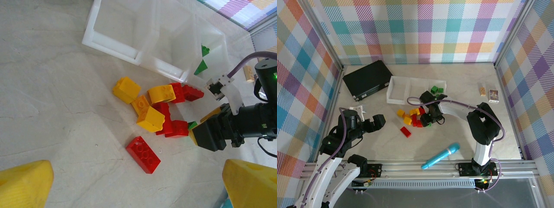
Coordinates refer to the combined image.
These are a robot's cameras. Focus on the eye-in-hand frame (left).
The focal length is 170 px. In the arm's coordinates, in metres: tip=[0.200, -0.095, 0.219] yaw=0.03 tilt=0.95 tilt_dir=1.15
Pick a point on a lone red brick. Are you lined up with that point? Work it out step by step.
Lone red brick: pixel (143, 154)
Spot straight below the gripper: (66, 169)
Error right in the image ~ 0.126 m
Error up in the image ~ 0.024 m
Image right, in the arm's axes = (cos(yaw), sin(yaw)) = (cos(0.03), sin(0.03)) = (1.000, 0.030)
Image up, in the arm's axes = (-sin(yaw), cos(yaw)) = (-0.030, 1.000)
Move = error right * image right + error up * image up = 0.126 * (1.000, 0.030) + 0.024 * (-0.030, 1.000) = (0.125, 0.028) m
Target = tip + move = (0.200, -0.095) + (0.125, 0.028) = (0.325, -0.067) m
Length of the move = sqrt(0.125**2 + 0.028**2) = 0.128 m
Lined up (within 0.02 m)? 0.128 >= 0.02, so no
